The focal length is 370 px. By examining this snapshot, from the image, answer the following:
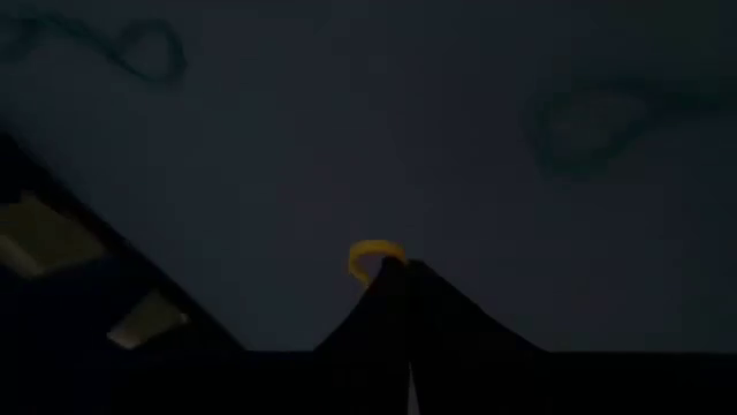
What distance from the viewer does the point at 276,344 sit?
219 mm

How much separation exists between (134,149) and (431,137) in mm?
163

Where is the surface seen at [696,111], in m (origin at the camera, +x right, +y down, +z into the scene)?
(0.103, -0.031, 0.117)

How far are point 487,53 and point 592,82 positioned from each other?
0.118 feet

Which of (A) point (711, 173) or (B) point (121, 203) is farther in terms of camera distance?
(B) point (121, 203)

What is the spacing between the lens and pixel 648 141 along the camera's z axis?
0.124 metres

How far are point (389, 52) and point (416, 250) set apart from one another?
0.273 ft

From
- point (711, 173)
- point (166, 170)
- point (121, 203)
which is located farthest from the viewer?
point (121, 203)

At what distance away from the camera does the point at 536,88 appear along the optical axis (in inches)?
5.10

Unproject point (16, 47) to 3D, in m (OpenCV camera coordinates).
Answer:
(-0.195, -0.089, 0.203)

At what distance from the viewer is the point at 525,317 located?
0.528 feet

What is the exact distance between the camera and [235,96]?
170 millimetres

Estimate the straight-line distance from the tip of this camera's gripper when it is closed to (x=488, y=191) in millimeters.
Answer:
58

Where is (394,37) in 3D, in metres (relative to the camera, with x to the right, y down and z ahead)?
(0.008, -0.065, 0.139)

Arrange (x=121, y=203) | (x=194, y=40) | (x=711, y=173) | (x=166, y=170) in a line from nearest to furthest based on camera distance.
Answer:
(x=711, y=173)
(x=194, y=40)
(x=166, y=170)
(x=121, y=203)

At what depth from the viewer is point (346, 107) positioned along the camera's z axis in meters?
0.155

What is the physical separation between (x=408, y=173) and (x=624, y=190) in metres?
0.079

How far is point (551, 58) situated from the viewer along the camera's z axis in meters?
0.125

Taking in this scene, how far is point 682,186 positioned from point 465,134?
0.075 m

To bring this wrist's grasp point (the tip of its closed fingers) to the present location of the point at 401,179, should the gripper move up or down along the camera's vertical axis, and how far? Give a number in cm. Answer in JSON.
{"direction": "up", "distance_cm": 3.2}

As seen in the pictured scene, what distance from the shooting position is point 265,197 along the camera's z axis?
184 millimetres

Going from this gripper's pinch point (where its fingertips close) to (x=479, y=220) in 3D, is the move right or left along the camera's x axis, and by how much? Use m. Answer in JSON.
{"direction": "right", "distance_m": 0.033}

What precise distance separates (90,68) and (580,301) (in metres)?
0.260

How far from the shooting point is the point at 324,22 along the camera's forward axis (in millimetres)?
145

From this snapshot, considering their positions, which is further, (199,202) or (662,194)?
(199,202)

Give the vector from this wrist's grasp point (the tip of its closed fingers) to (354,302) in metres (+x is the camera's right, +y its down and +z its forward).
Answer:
(-0.020, 0.028, 0.080)

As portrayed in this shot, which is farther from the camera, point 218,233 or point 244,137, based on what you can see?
point 218,233
